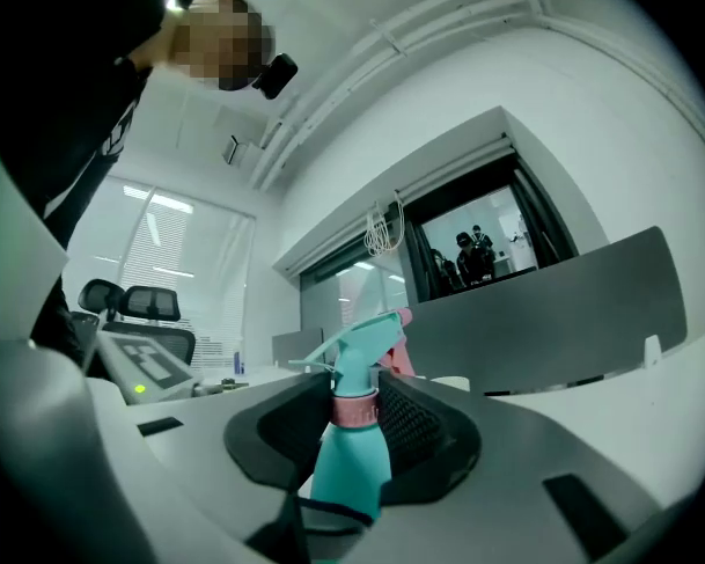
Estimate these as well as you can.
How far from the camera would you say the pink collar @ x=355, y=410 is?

~0.080 m

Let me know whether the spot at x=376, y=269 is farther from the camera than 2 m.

nope

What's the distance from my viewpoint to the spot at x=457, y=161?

~0.738 m

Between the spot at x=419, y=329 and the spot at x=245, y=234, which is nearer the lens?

the spot at x=419, y=329

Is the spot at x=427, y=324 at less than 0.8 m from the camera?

yep

